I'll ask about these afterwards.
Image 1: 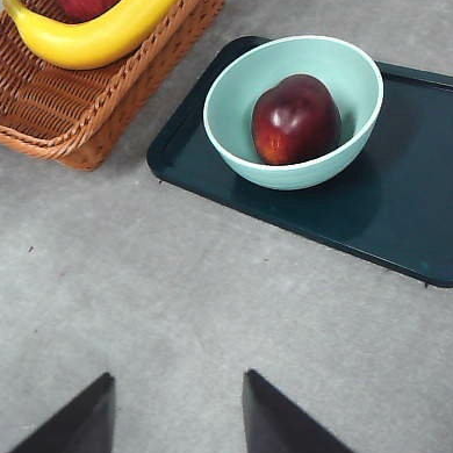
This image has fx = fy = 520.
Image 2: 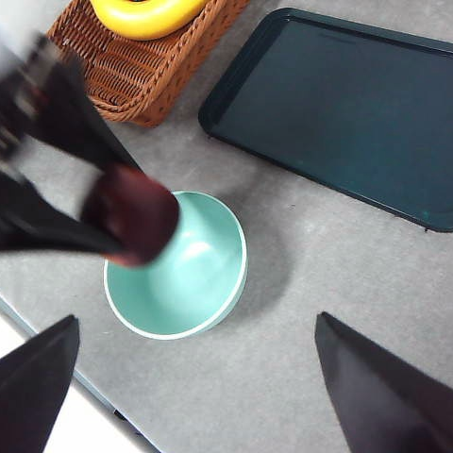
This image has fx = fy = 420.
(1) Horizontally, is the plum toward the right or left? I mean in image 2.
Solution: left
